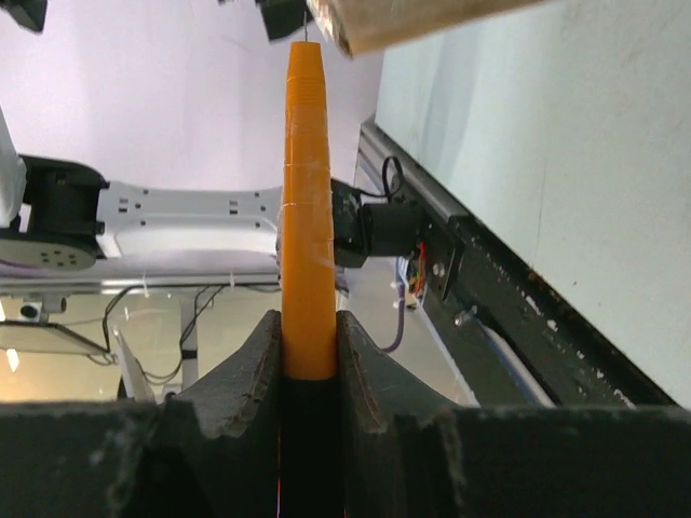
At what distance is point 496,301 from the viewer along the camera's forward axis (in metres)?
0.395

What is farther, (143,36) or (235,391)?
(143,36)

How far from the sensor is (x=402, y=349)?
23.81 inches

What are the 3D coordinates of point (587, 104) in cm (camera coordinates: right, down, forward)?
(15.0, -9.6, 29.8)

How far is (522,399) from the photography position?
0.357 meters

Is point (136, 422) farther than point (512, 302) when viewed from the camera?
No

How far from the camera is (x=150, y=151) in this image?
73.0 centimetres

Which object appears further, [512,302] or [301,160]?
[512,302]

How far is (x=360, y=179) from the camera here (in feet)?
2.633

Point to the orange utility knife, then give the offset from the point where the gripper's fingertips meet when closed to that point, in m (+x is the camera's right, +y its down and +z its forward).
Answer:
(308, 216), offset (0.001, -0.030, -0.015)

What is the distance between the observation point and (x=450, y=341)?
470 millimetres

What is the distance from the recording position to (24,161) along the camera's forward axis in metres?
0.412

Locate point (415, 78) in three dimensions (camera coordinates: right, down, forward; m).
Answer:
(0.083, -0.220, 0.570)

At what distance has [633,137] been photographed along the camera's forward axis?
0.266 m

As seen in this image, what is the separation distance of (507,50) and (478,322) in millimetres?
226

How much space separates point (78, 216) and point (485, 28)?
40.5 cm

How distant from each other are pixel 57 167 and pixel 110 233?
0.082 meters

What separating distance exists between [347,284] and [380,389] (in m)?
0.817
